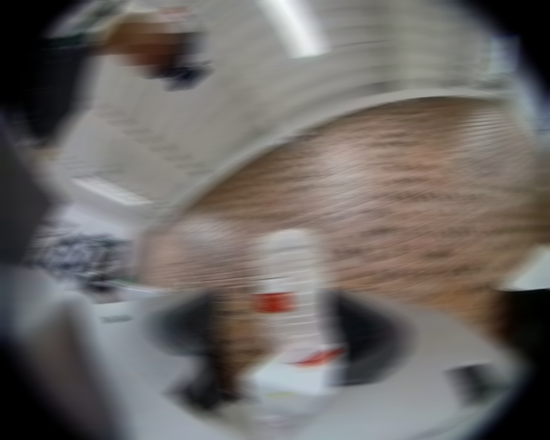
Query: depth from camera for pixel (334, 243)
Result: Depth: 74.8 centimeters.
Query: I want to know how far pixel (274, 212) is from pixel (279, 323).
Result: Around 79.7 centimeters.
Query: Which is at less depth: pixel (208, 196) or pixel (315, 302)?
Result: Pixel (315, 302).
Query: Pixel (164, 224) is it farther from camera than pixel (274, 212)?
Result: Yep.
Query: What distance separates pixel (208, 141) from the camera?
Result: About 152.8 centimeters.
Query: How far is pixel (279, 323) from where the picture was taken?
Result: Close to 31.8 centimeters.
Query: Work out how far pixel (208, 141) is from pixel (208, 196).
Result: Around 79.3 centimeters.
